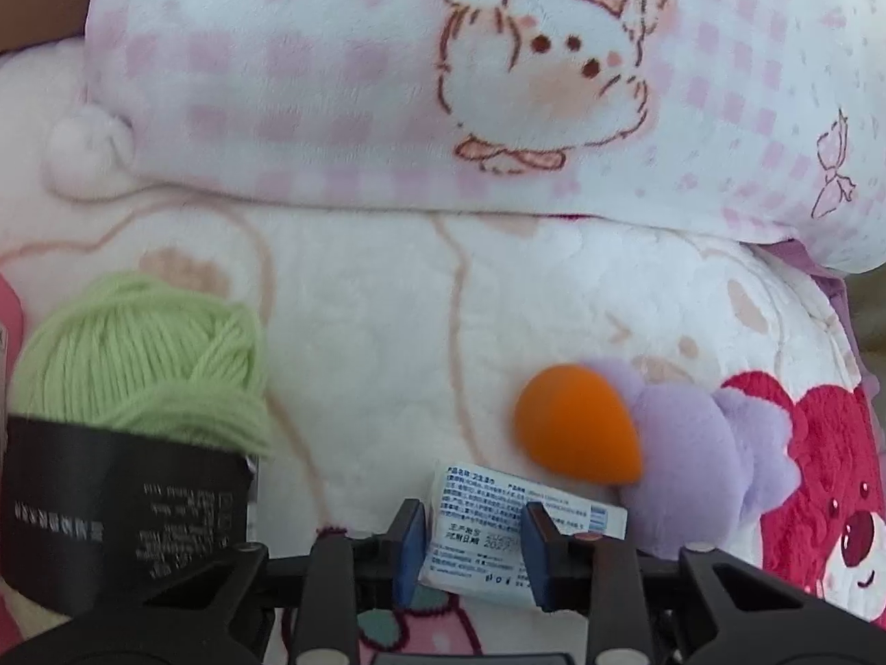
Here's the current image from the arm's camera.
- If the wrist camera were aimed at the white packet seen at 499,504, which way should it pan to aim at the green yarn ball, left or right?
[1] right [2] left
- 2
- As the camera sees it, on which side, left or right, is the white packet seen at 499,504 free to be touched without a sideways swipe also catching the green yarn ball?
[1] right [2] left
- 1
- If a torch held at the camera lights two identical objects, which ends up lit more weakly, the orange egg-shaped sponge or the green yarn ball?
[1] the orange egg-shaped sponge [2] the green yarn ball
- 1
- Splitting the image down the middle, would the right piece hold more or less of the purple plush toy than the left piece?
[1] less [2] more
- 2
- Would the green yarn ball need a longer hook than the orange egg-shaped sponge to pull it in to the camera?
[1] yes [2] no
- 2
